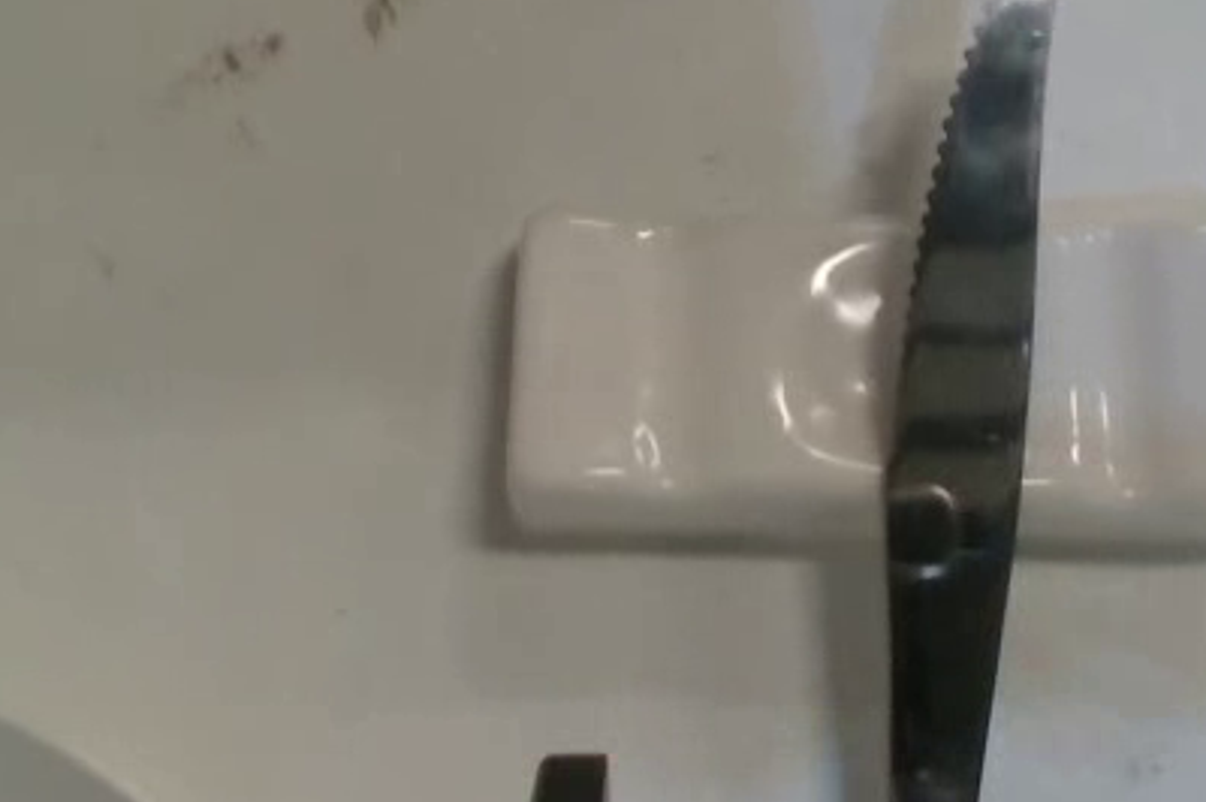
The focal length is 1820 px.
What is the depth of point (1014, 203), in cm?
23.0
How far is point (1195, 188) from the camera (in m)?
0.247
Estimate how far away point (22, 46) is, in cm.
24.6
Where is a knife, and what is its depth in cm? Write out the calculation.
Location: (954, 393)
Opposite edges: (887, 510), (1016, 521)
Apparent span = √((1016 - 887)² + (521 - 510)²) = 129 px
Physical span ≈ 1.6 cm
Depth = focal length · physical span / apparent span = 1820 · 1.6 / 129 = 22.6 cm
